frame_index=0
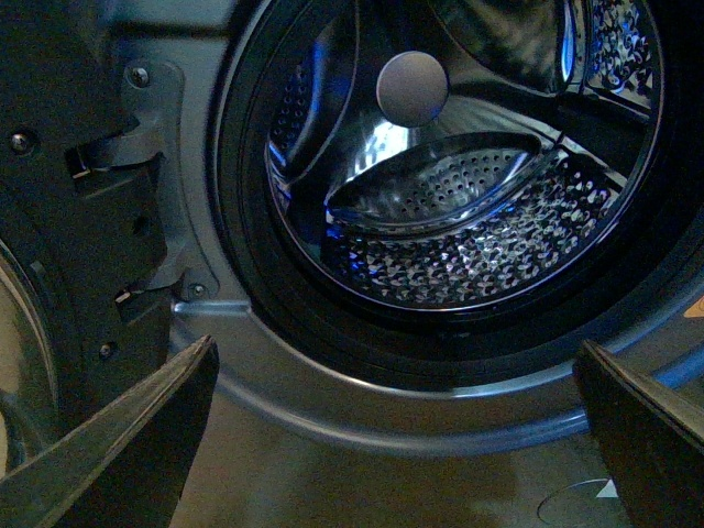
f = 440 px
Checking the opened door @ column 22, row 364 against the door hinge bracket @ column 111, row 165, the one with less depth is the opened door.
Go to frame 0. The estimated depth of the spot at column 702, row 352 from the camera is 37.6 cm.
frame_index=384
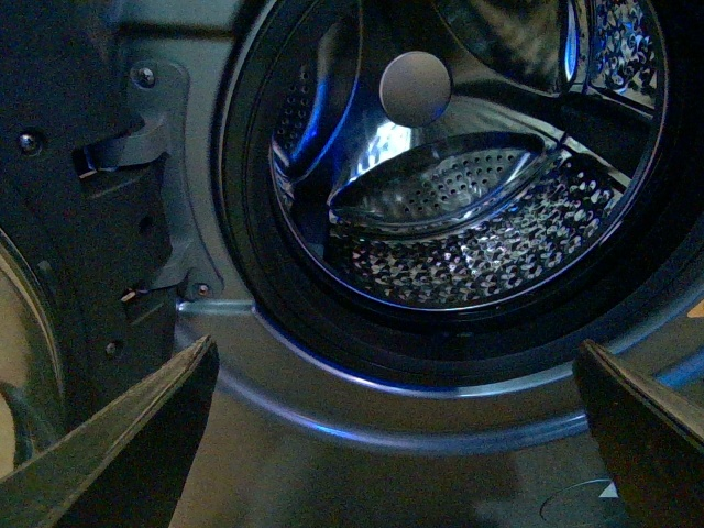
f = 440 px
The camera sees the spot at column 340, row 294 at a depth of 41.4 cm.
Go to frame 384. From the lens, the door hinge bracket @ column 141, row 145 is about 23.7 cm away.
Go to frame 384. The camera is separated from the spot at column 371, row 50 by 62.8 cm.
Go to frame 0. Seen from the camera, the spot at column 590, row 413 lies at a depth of 9.1 cm.
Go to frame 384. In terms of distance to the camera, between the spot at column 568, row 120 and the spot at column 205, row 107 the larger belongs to the spot at column 568, row 120.
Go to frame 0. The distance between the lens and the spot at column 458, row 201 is 76.4 cm.
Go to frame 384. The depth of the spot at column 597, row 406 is 8.9 cm.
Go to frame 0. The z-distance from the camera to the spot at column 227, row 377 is 36.3 cm.
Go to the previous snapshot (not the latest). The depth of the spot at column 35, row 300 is 19.4 cm.
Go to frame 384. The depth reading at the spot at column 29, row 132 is 18.0 cm.
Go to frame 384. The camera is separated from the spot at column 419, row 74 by 64.9 cm.
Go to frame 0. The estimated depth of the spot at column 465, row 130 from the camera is 72.2 cm.
